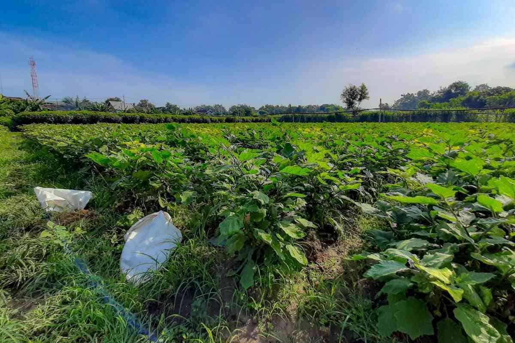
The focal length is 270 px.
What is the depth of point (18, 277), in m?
1.936
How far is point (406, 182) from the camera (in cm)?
189.2
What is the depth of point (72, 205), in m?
2.372
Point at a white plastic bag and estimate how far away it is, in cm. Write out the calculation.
Position in the image: (148, 245)
Opposite edges: (126, 279), (169, 214)
Size in pixels = √((169 - 126)² + (279 - 214)²) = 78 px
Real size ≈ 58.0 cm
Distance from the camera = focal length × real size / size in pixels = 270 × 58.0 / 78 = 200.8 cm
